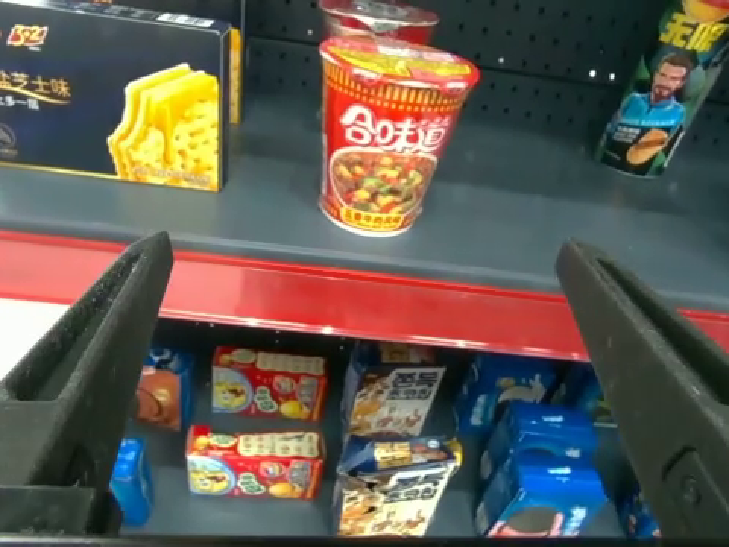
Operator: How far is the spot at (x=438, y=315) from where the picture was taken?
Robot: 31.3 centimeters
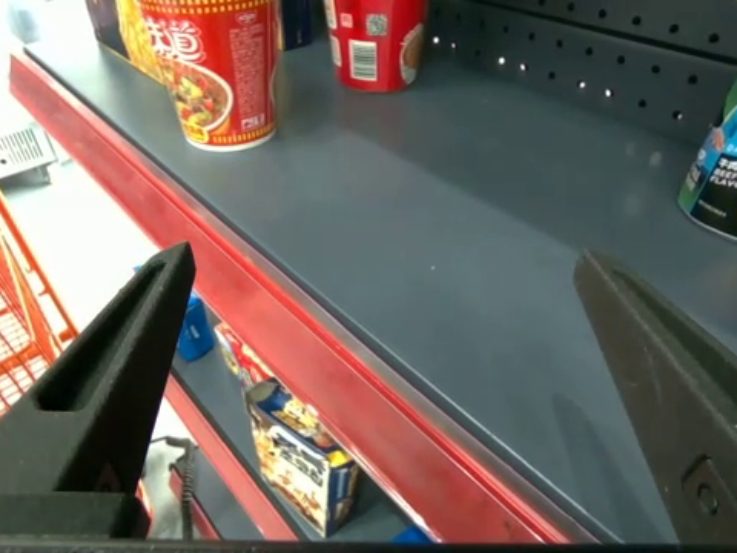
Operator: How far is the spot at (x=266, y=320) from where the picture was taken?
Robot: 28.3 centimeters
